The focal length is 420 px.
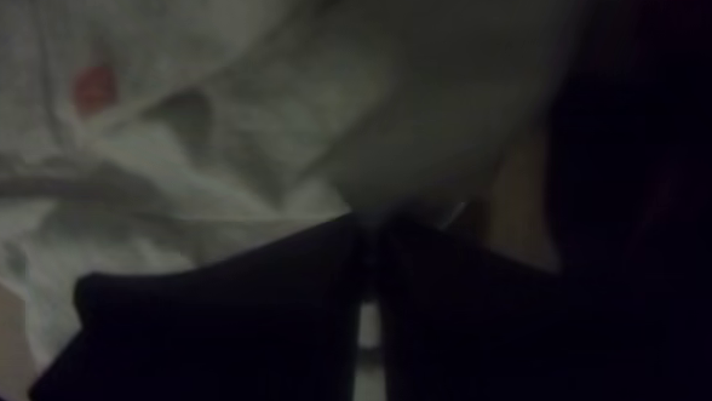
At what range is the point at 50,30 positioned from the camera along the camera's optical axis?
0.455 feet

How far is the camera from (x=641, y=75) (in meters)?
0.12

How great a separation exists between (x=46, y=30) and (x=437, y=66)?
172 millimetres

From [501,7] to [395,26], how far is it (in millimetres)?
38

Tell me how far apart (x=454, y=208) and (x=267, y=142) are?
0.06 meters

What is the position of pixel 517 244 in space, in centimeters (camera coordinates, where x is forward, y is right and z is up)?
(12.5, 5.0, -1.5)

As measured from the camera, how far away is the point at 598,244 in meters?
0.11

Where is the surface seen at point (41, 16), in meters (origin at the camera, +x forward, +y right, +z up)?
(0.139, -0.149, 0.075)

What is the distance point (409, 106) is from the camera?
0.13 m

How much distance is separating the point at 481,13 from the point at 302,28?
61mm

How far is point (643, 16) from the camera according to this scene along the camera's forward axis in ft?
0.43

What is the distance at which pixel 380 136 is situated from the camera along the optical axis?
0.13m

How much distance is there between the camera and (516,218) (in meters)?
0.12

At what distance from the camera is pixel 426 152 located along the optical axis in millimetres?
126

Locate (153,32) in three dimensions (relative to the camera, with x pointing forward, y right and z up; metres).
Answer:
(0.128, -0.074, 0.057)

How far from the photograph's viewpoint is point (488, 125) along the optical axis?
0.413 feet

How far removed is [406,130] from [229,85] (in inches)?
2.31

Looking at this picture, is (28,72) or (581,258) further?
(28,72)

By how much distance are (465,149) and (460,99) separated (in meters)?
0.02
